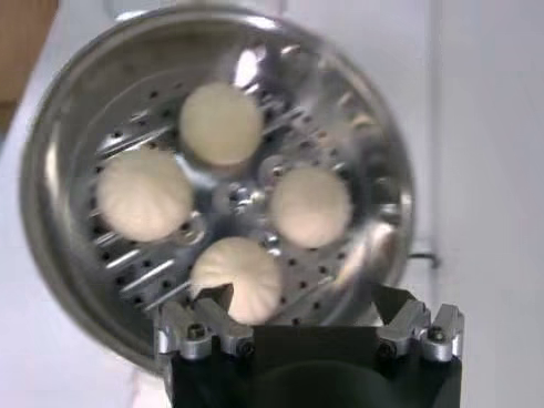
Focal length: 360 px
So how far away from us is the point at (93, 41) in this picture?
A. 28 centimeters B. 14 centimeters

A

Estimate the distance that separates the point at (462, 104) and the point at (408, 357).
A. 27 centimeters B. 50 centimeters

B

From this vantage point, how far off is the point at (327, 309)?
A. 15 centimeters B. 22 centimeters C. 33 centimeters

C

Need depth of the point at (363, 180) from the camera.
A. 33 centimeters B. 9 centimeters C. 17 centimeters D. 5 centimeters

A

How much larger is the depth of the point at (462, 104) than that of the point at (391, 357)?
A. 39 centimeters B. 111 centimeters C. 66 centimeters

A

What's the distance to the point at (62, 28) from the camera position?
A. 85 centimeters B. 148 centimeters C. 28 centimeters D. 49 centimeters

D

Say how far the point at (327, 309) is from the point at (363, 180).
A. 23 centimeters B. 7 centimeters C. 12 centimeters

C

